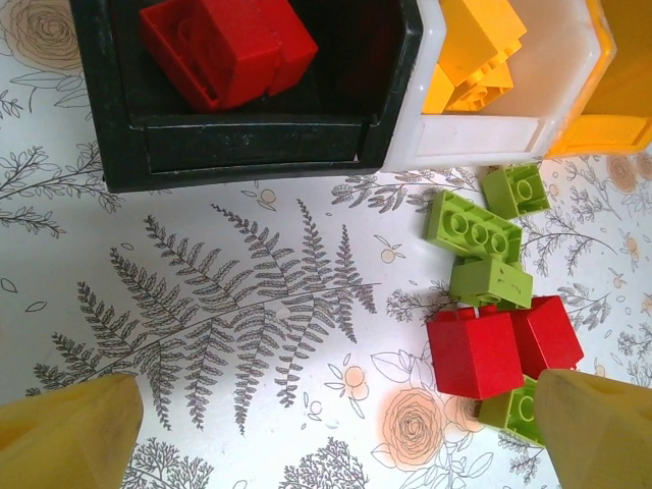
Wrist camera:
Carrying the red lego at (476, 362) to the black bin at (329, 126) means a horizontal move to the left in the frame.
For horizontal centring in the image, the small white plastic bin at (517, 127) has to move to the left.
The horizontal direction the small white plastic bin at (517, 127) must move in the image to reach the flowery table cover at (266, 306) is left.
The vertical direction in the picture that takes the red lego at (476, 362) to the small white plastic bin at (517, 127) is up.
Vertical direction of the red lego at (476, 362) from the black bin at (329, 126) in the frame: down
